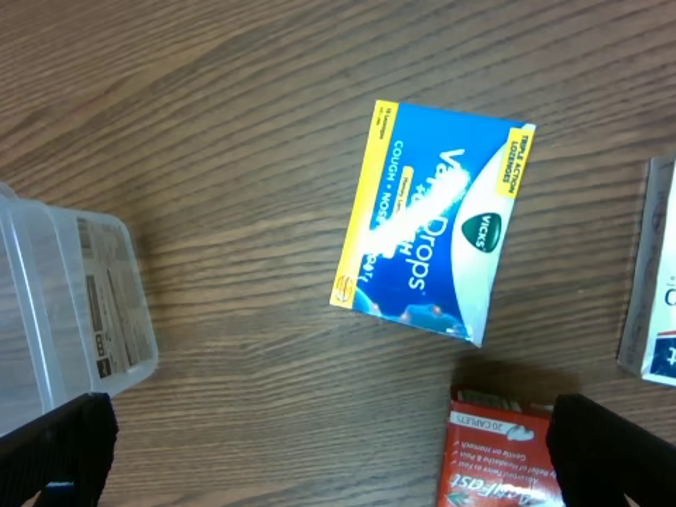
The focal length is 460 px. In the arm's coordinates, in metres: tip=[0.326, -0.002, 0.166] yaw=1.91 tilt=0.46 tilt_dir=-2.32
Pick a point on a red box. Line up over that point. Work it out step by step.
Red box: pixel (496, 465)
Going straight down, the gripper lands at: (390, 312)
Gap right in the picture ≈ 0.054 m
Gap up in the picture ≈ -0.072 m
Picture right, in the arm's axes = (cos(yaw), sin(yaw)) = (cos(1.91), sin(1.91)) = (-0.333, 0.943)
Picture up, in the arm's axes = (-sin(yaw), cos(yaw)) = (-0.943, -0.333)
Move = gap right × picture right + gap up × picture up = 0.054 × (-0.333, 0.943) + (-0.072) × (-0.943, -0.333) = (0.050, 0.075) m
Goal = tip + move = (0.326, -0.002) + (0.050, 0.075) = (0.376, 0.073) m
Length of the move = √(0.050² + 0.075²) = 0.090 m
Lined up already (within 0.02 m)? 0.090 ≥ 0.02, so no
